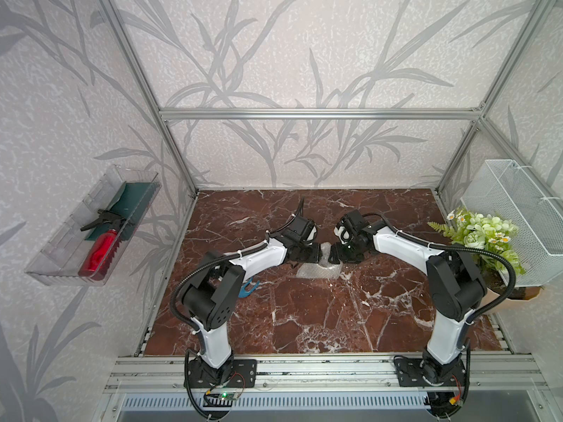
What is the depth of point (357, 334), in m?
0.82
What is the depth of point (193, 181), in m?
1.21
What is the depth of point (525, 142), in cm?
80.6
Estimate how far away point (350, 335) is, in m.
0.82
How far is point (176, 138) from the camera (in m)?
1.04
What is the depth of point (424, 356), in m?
0.68
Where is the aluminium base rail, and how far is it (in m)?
(158, 373), 0.765 m
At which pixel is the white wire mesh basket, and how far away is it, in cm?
(545, 250), 59.9 cm
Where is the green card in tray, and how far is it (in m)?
(140, 196), 0.700 m
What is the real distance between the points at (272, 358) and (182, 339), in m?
0.29
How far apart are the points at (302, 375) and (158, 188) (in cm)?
70.6
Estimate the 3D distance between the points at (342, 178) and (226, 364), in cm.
88.1
